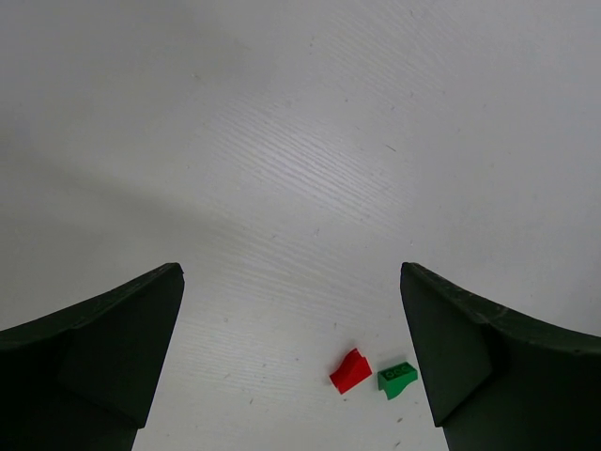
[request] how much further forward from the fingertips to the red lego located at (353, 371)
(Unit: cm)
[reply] ~1.7 cm
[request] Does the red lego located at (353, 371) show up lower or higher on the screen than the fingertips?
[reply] lower
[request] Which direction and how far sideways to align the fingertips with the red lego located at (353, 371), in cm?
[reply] 4.7 cm right
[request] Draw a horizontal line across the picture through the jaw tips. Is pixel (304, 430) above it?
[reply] no
